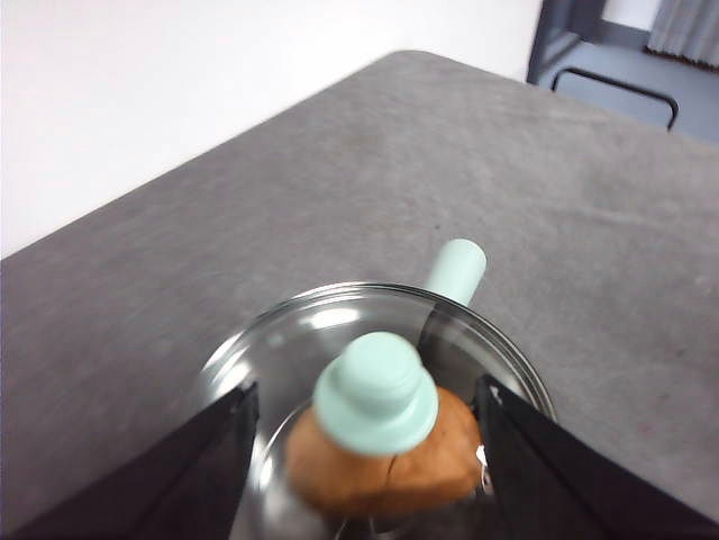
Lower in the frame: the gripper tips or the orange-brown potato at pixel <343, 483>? The orange-brown potato at pixel <343, 483>
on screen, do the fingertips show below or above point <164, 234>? Below
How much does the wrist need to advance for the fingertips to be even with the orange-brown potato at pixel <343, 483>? Around 61mm
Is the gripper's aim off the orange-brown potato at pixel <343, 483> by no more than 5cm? No
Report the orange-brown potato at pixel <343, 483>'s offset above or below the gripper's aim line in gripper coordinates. Down by 84mm
